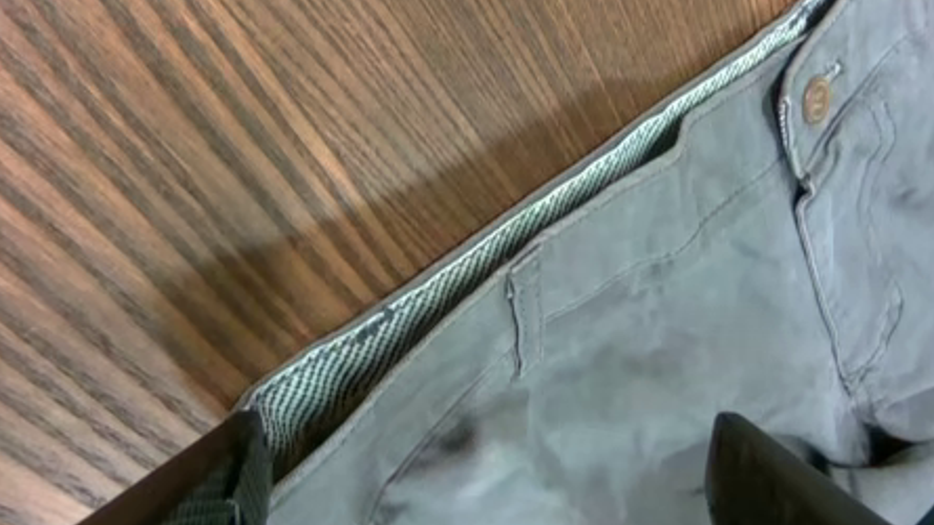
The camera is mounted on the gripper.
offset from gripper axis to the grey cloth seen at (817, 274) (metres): 0.123 right and 0.064 down
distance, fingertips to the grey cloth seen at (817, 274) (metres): 0.204
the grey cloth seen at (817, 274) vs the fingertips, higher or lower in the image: higher
